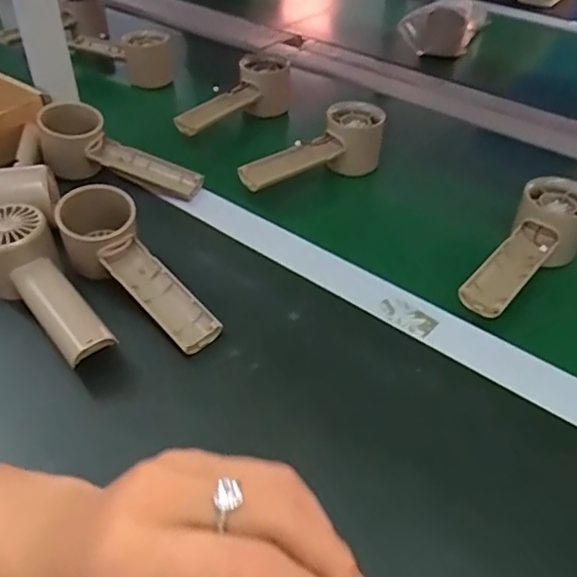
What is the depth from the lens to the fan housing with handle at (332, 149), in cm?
57.4
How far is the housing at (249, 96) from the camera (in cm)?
65.9
